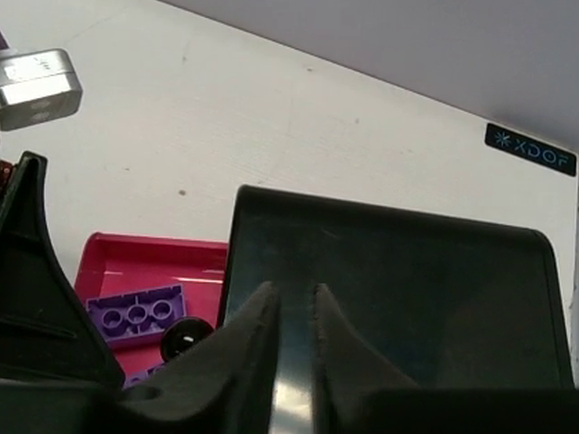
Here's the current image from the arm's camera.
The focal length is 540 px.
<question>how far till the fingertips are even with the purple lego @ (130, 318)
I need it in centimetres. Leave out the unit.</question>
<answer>10.0</answer>
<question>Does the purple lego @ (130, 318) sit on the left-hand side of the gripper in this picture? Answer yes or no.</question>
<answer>yes</answer>
